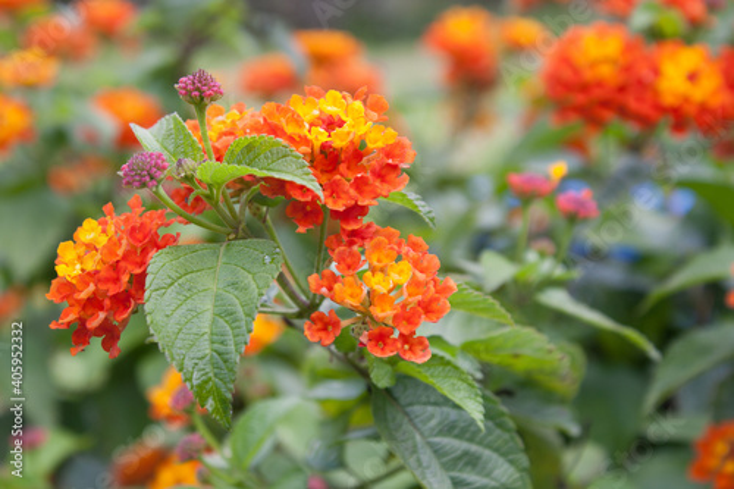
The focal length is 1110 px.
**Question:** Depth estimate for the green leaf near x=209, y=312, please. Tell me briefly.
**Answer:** The camera is separated from the green leaf near x=209, y=312 by 23.9 cm.

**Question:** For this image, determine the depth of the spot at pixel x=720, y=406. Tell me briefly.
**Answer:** The range from the camera to the spot at pixel x=720, y=406 is 38.3 cm.

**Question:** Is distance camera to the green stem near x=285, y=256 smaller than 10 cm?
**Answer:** no

